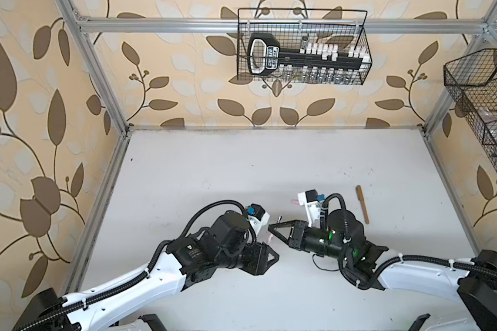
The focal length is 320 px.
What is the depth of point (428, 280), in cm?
51.8
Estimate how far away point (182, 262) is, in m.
0.557
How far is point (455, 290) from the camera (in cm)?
47.2
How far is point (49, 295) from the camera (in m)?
0.442
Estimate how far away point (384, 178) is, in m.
1.080
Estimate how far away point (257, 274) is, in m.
0.680
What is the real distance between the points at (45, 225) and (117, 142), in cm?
47.8
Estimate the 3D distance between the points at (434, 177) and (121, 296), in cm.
102.4
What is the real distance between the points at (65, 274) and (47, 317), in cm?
59.9
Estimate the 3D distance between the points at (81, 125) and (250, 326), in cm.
77.2
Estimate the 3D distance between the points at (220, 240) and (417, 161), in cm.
82.9
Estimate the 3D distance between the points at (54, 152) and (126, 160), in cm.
28.6
